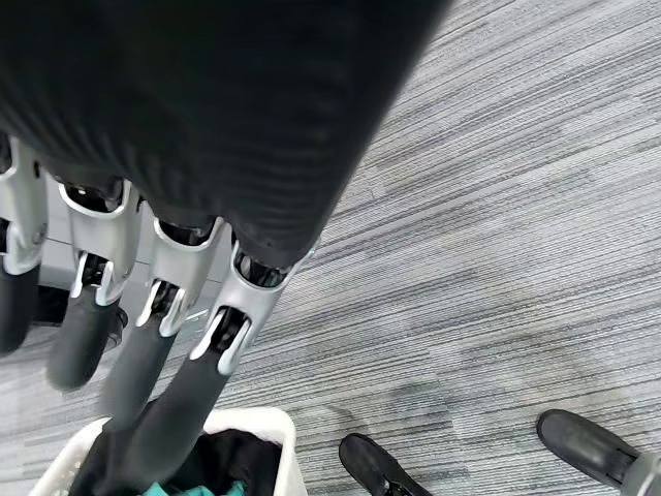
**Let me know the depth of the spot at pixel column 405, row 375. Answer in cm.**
It's roughly 73.7 cm from the lens.

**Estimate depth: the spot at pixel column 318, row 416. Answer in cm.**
Close to 99.7 cm.

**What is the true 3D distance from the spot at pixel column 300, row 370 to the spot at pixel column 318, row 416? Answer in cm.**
That's roughly 14.8 cm.

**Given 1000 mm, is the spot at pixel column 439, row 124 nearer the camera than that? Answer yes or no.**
Yes.

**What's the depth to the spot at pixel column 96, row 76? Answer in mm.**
Approximately 44 mm.

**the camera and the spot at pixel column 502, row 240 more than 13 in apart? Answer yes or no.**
Yes.

